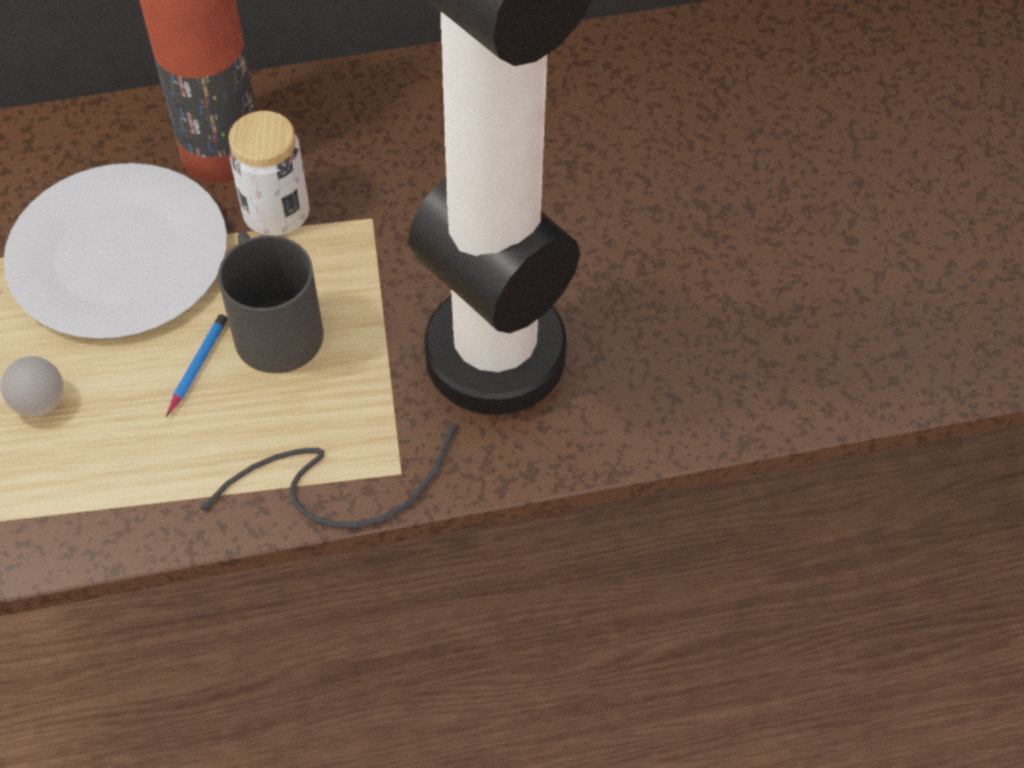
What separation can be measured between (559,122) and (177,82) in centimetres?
41.1

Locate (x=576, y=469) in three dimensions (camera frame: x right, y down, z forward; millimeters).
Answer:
(60, 79, 1487)

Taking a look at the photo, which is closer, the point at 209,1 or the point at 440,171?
the point at 209,1

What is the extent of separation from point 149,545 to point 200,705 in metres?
0.984

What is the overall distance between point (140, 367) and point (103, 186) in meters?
0.228

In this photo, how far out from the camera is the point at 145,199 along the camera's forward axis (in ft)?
5.431

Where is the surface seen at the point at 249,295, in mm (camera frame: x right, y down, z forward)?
(-256, -86, 1563)

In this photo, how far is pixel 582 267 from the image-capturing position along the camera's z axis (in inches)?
63.63

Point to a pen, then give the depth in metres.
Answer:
(197, 362), 1.540 metres

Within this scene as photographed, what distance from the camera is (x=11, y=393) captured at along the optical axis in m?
1.479

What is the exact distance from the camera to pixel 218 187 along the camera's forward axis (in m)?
1.674

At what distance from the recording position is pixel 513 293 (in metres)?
1.367

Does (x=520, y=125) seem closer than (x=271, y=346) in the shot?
Yes

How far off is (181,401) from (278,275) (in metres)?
0.153

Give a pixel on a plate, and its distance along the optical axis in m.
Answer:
(115, 250), 1.623 m

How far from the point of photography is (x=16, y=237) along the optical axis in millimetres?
1619

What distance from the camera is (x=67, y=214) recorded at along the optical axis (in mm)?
1643

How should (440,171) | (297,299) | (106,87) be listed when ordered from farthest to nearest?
(106,87), (440,171), (297,299)

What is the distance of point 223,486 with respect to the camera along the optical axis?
1.470 metres
